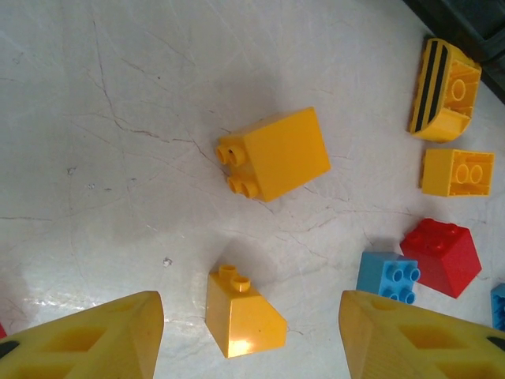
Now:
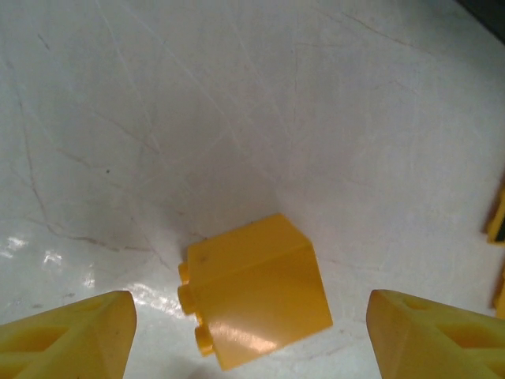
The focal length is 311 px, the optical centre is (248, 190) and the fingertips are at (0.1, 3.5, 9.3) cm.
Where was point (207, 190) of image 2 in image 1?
[229, 94]
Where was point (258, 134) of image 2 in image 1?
[260, 54]
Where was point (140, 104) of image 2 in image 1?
[180, 28]
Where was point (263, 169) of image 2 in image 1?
[265, 79]
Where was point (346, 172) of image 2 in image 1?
[319, 84]
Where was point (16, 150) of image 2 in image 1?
[91, 59]
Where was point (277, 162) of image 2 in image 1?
[274, 75]
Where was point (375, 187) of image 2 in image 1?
[338, 95]
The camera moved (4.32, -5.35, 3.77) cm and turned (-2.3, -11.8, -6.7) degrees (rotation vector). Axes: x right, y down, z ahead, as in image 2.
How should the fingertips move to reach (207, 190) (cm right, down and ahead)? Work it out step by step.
Same point in image 1: (229, 94)
Lens distortion: small
With the camera's turn undone = (229, 94) rotated by (2.3, 11.8, 6.7) degrees = (306, 81)
Shift in y = 81 - 190 = -109 px
Pixels from centre = 81 - 190 = -109 px
Depth = (focal length · move down - pixels from centre · move ahead) / shift = (311 · (-5.35) - (-109) · 3.77) / (-109) = (-1663.85 - (-410.93)) / (-109) = -1252.92 / (-109) = 11.5 cm
Right of the camera = (x - centre x) · depth / focal length = (207 - 248) · 11.5 / 311 = -1.5 cm
Down from the camera = (y - centre y) · depth / focal length = (190 - 190) · 11.5 / 311 = 0.0 cm
Offset = (right, down, depth) - fingertips = (-1.5, 0.0, 11.5) - (0.1, 3.5, 9.3) = (-1.6, -3.5, 2.2) cm
Would the fingertips close on that exact spot? no
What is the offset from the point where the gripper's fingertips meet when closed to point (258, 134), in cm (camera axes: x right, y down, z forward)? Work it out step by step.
Same point in image 1: (260, 54)
Lens distortion: small
With the camera's turn undone = (260, 54) rotated by (2.3, 11.8, 6.7) degrees = (344, 40)
Shift in y = 40 - 134 = -94 px
Pixels from centre = 40 - 190 = -150 px
Depth = (focal length · move down - pixels from centre · move ahead) / shift = (311 · (-5.35) - (-150) · 3.77) / (-94) = (-1663.85 - (-565.5)) / (-94) = -1098.35 / (-94) = 11.7 cm
Right of the camera = (x - centre x) · depth / focal length = (258 - 248) · 11.7 / 311 = 0.4 cm
Down from the camera = (y - centre y) · depth / focal length = (134 - 190) · 11.7 / 311 = -2.1 cm
Offset = (right, down, depth) - fingertips = (0.4, -2.1, 11.7) - (0.1, 3.5, 9.3) = (0.3, -5.6, 2.4) cm
Would the fingertips close on that exact spot? no
